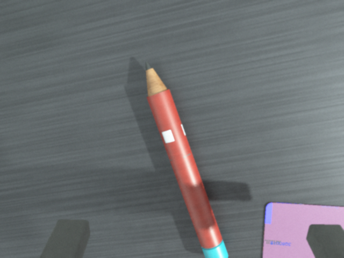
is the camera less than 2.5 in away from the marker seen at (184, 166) no
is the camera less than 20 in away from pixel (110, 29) yes
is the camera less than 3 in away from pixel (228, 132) no
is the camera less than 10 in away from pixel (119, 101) yes
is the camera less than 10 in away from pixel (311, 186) yes
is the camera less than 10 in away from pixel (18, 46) yes
